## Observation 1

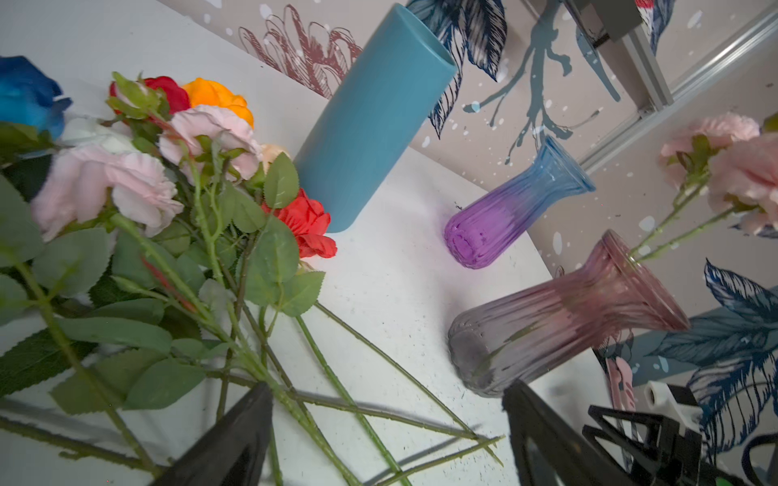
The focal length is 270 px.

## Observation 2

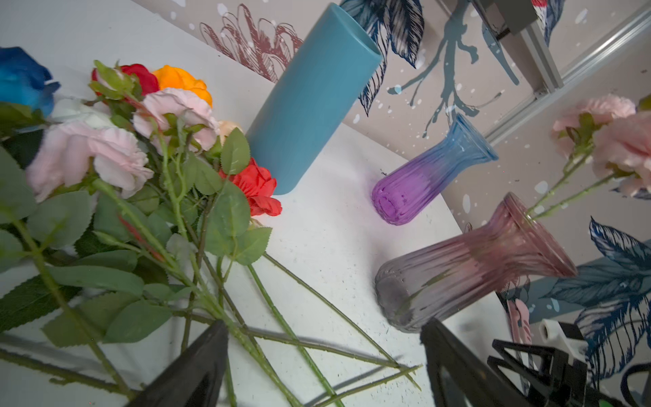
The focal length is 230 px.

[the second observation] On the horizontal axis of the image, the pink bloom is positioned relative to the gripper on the left.
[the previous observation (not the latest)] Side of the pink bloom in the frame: left.
